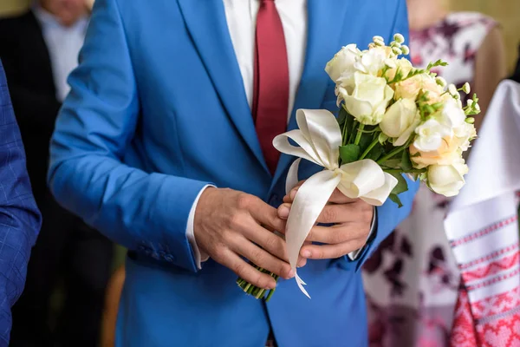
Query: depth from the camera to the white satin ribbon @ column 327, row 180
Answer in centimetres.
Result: 125.1 centimetres
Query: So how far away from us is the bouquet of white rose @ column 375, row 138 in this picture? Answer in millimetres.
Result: 1224 millimetres
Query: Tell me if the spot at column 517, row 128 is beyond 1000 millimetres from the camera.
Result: Yes
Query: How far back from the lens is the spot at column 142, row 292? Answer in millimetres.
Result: 1447 millimetres
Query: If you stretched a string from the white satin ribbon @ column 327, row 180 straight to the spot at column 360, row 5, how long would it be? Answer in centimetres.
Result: 35.7 centimetres
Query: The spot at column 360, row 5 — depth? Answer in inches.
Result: 57.4 inches
